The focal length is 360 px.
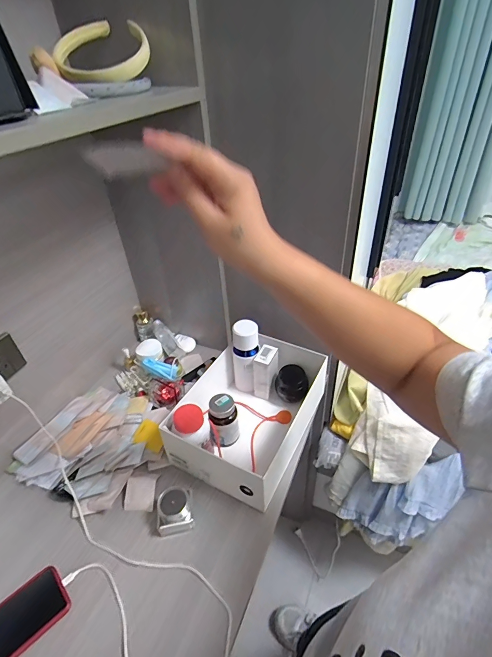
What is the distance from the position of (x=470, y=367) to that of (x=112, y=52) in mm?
672

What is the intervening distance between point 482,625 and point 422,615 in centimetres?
3.4

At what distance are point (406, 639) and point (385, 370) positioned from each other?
21.4cm

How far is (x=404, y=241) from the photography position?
1.76 metres

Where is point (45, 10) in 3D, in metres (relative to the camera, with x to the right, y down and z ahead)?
(-0.319, -0.508, 0.587)

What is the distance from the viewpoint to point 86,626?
505 mm

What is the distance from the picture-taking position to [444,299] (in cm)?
109.9

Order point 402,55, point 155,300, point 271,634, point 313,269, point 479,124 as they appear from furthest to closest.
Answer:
point 479,124 → point 271,634 → point 155,300 → point 402,55 → point 313,269

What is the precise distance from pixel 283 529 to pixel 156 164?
1317mm

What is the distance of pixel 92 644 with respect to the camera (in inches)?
19.27

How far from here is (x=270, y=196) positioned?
30.58 inches

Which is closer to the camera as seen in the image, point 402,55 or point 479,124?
point 402,55

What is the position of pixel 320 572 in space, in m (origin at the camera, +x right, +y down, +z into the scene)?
(0.253, 0.818, 1.209)

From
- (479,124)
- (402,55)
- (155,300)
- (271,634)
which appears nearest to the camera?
(402,55)

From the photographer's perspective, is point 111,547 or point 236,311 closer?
point 111,547

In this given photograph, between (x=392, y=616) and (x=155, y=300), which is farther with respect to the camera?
(x=155, y=300)

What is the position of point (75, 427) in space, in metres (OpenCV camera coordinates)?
(-0.334, 0.196, 0.733)

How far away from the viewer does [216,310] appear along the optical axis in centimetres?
85.3

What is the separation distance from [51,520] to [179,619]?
0.27 meters

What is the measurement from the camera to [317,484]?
50.19 inches

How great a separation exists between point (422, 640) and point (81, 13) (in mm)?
826

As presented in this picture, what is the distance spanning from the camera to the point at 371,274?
0.98m

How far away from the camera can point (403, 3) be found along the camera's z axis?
670 mm
